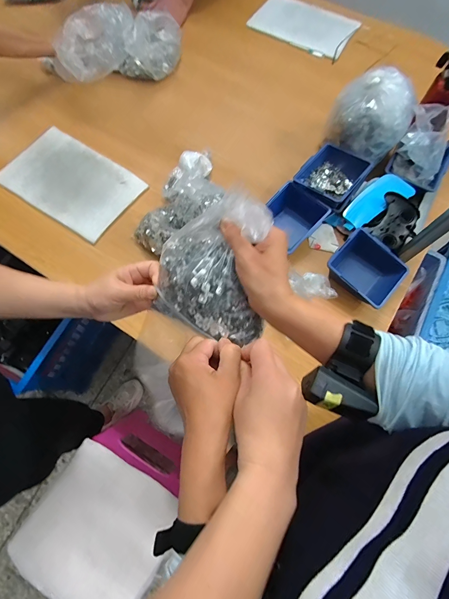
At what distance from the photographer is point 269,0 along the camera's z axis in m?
0.943

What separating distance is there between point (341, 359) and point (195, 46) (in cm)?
99.0

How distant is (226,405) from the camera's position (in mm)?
286

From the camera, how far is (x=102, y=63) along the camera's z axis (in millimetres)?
775

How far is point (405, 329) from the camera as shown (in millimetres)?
995

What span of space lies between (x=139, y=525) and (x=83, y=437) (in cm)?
25.0

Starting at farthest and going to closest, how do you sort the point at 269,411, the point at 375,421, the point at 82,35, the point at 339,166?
the point at 82,35 > the point at 339,166 > the point at 375,421 > the point at 269,411

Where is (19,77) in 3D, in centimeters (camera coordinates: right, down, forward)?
(-58.3, -63.2, 86.7)

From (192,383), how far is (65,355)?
0.931 meters

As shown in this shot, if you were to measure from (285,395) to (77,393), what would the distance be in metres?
1.236

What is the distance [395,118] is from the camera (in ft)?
2.048

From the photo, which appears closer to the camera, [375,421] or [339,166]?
[375,421]

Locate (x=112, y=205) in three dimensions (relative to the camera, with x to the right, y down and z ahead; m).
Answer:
(-0.268, -0.226, 0.731)

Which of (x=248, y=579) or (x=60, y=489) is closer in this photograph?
(x=248, y=579)

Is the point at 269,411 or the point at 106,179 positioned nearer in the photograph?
the point at 269,411

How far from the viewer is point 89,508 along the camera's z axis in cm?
74.0

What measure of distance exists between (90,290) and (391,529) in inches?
15.38

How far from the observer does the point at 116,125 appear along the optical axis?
809mm

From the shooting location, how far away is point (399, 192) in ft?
2.213

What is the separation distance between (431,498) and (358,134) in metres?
0.693

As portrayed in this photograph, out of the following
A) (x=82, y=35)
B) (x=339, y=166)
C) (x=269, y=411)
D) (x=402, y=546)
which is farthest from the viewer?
(x=82, y=35)

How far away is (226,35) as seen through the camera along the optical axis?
0.887 metres

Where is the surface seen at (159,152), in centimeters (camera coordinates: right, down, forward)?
(-16.9, -38.2, 78.9)
